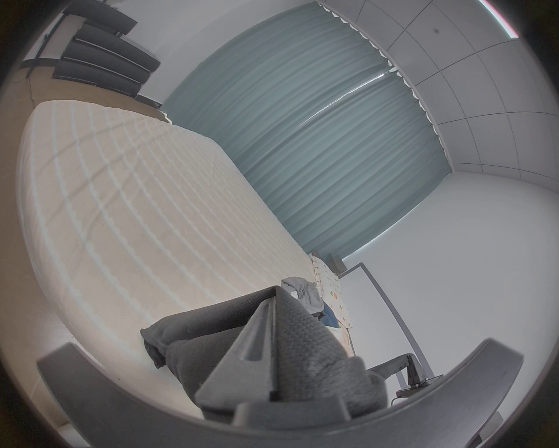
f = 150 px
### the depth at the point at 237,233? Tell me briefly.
Estimated at 68.4 cm.

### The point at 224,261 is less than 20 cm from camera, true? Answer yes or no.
No.

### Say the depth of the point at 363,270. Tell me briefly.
The camera is 149.0 cm from the point at 363,270.

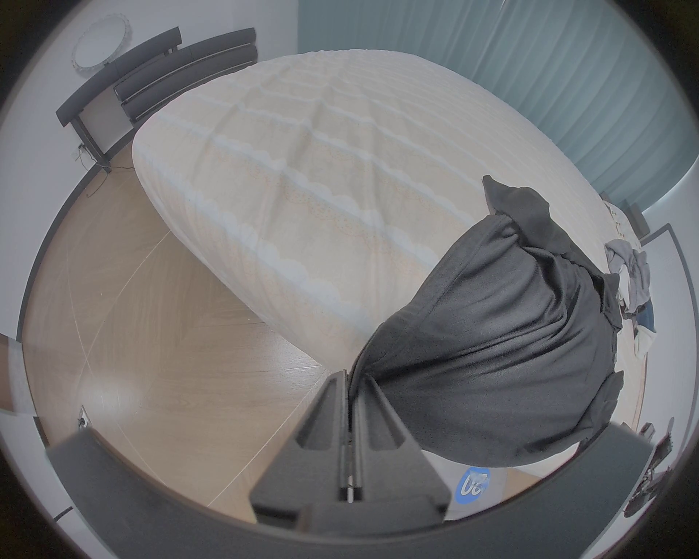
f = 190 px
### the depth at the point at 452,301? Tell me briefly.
Estimated at 13.8 cm.

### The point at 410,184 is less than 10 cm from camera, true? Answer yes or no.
No.

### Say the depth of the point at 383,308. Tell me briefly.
The camera is 13.7 cm from the point at 383,308.

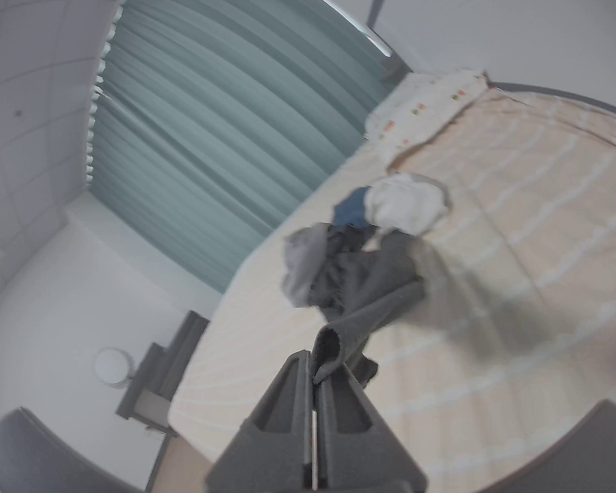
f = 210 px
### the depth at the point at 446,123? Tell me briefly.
Estimated at 48.3 cm.

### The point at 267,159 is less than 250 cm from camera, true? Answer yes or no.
Yes.

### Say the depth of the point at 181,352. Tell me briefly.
The camera is 225.7 cm from the point at 181,352.

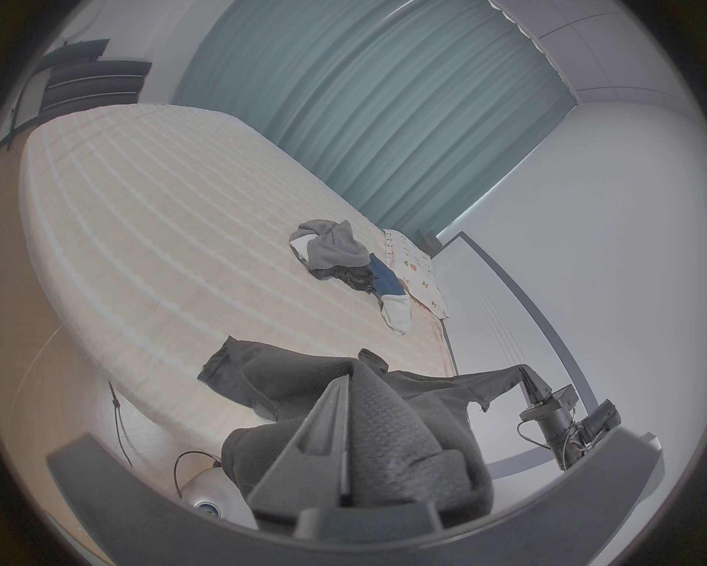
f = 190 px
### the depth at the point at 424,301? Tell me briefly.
Estimated at 97.1 cm.

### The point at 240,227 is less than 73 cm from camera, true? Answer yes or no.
Yes.

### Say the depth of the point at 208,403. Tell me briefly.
The camera is 20.6 cm from the point at 208,403.

